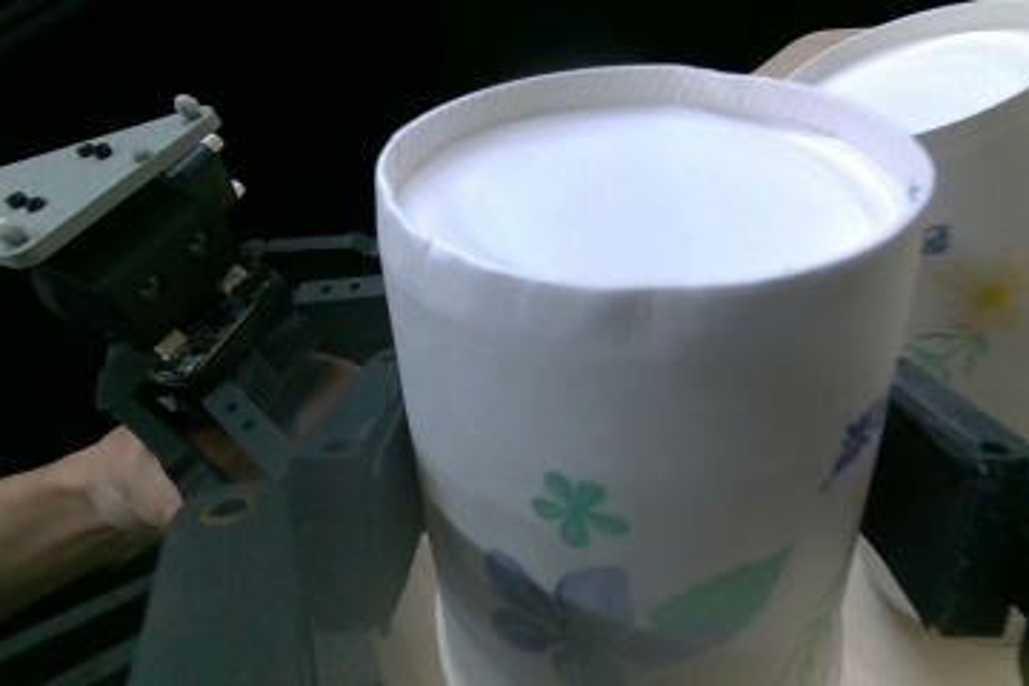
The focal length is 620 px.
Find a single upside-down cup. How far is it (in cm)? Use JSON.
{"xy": [644, 355], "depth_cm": 5.3}
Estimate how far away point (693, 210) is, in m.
0.068
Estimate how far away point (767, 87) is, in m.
0.083
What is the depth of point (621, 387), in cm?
5.4
